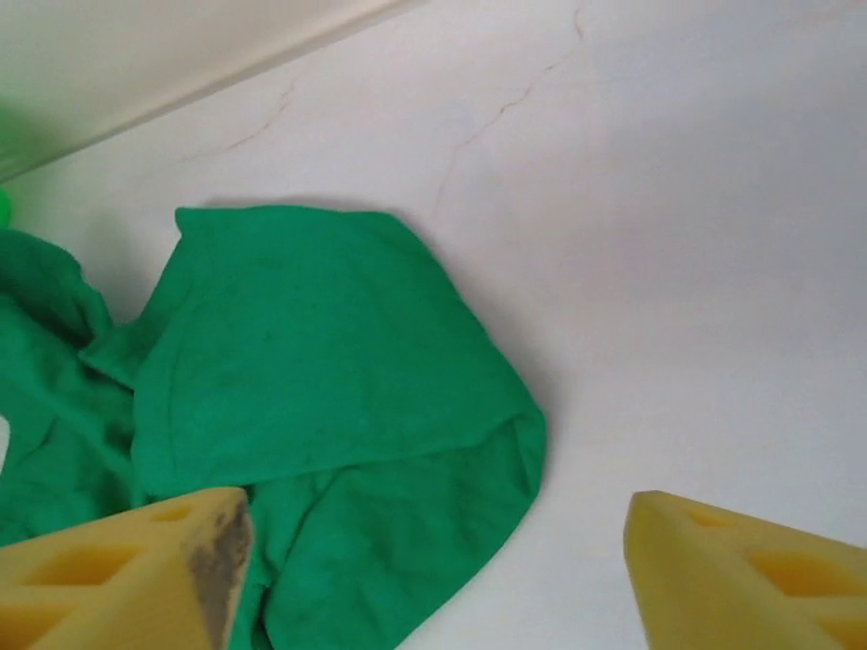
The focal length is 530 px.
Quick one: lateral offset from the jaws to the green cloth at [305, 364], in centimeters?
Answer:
left: 7.1 centimeters
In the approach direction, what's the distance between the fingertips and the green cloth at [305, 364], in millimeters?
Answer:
179 millimeters
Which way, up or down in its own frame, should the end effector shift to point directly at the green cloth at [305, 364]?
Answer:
down
